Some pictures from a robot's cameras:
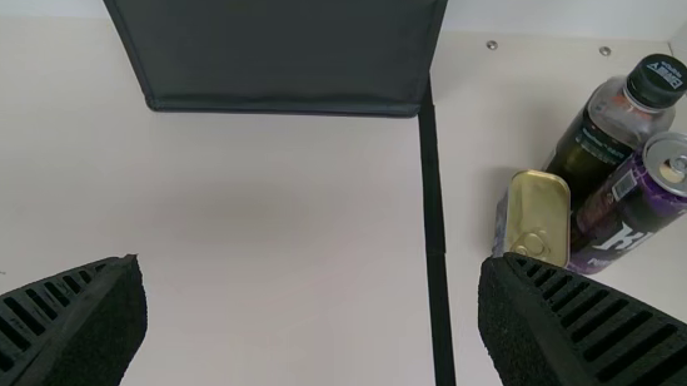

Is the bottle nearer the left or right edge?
right
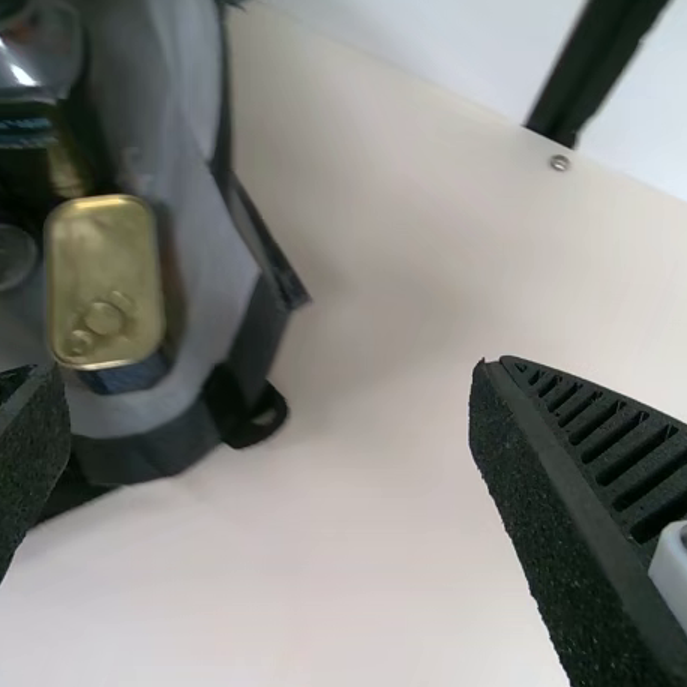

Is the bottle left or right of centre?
left
